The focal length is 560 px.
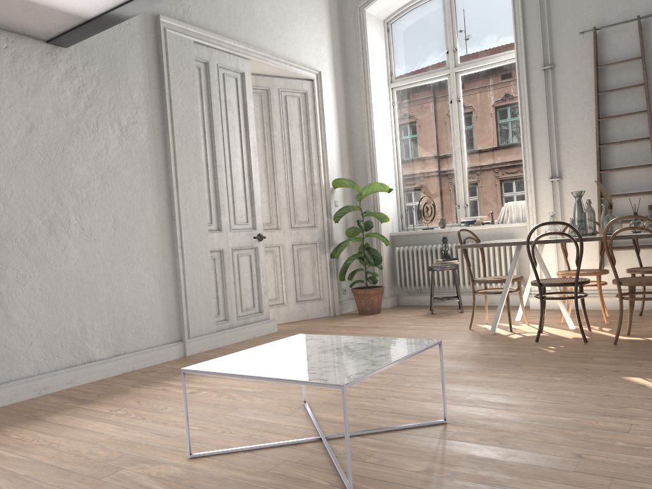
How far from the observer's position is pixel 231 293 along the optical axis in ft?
17.8

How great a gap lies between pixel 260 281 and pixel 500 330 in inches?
93.6

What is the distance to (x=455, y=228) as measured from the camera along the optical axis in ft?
22.1

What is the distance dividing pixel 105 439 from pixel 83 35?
8.97ft

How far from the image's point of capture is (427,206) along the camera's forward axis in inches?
286

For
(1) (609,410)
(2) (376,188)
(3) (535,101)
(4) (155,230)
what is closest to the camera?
(1) (609,410)

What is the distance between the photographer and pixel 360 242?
7279mm

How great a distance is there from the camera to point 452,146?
7032mm

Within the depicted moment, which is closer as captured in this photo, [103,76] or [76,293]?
[76,293]

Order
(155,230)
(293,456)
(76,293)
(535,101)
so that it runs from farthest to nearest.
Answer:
(535,101), (155,230), (76,293), (293,456)

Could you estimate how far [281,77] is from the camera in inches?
255

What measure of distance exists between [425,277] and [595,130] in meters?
2.47

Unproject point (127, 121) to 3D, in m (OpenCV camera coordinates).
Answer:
(-1.60, -1.03, 4.53)

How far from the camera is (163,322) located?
4.72 metres

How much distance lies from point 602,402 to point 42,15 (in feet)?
13.0

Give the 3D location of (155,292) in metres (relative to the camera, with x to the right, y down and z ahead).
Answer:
(-1.41, 0.36, 4.66)

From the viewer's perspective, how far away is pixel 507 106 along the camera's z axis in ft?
21.7

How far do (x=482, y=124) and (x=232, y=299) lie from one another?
3.69 meters

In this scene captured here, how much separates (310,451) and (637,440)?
4.39 feet

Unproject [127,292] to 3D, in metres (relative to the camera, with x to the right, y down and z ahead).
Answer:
(-1.57, 0.34, 4.44)

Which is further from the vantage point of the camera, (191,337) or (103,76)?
(191,337)

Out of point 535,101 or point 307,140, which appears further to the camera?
point 307,140

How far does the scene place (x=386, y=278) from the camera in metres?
7.13
